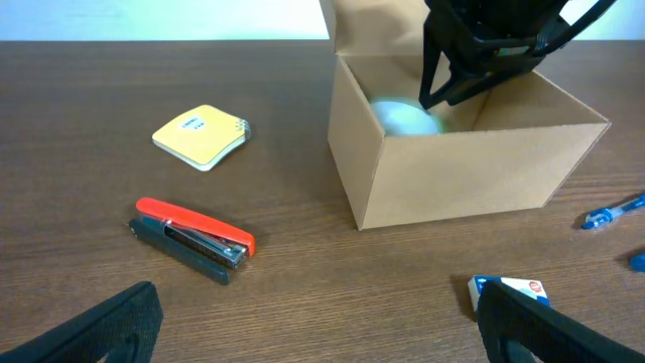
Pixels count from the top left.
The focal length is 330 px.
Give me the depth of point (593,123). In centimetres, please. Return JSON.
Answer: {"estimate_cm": 24.7}
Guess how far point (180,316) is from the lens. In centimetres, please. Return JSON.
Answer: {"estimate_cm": 22.4}
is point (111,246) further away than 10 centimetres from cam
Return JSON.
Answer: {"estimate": true}
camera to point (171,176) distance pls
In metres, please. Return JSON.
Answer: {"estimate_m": 0.318}
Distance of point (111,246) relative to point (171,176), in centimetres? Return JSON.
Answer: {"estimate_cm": 8.5}
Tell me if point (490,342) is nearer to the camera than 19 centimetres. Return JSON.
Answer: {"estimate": true}
